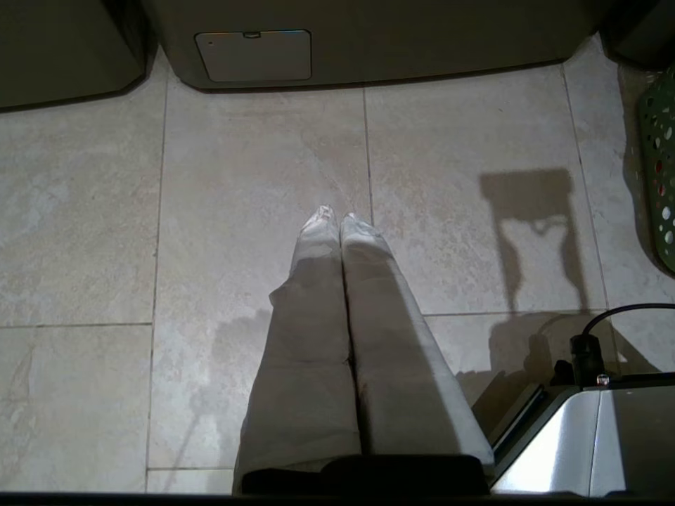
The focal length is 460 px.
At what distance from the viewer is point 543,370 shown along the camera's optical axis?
68.7cm

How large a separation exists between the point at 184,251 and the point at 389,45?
0.442m

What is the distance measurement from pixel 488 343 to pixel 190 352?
0.445 m

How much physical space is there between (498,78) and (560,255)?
31.8 cm

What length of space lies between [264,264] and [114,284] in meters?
0.239

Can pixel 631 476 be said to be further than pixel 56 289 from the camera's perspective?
No

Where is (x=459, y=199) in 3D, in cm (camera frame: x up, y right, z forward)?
(8.5, 19.2, 74.9)

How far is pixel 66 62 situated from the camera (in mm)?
650

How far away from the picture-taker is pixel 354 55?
0.701m

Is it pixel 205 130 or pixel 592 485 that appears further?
pixel 205 130

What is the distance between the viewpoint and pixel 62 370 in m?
0.657

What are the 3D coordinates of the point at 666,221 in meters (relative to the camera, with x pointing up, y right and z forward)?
(0.046, 0.469, 0.697)

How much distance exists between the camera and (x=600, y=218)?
747mm

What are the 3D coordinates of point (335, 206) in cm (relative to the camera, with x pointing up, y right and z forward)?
(7.5, -0.5, 74.5)

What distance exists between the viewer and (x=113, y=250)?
70.4 centimetres

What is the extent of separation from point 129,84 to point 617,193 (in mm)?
815

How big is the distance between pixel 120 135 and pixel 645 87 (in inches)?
34.92

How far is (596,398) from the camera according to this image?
427 mm

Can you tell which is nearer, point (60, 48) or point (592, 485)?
point (592, 485)

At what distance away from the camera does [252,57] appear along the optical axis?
683mm

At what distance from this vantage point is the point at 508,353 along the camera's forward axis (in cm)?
69.1
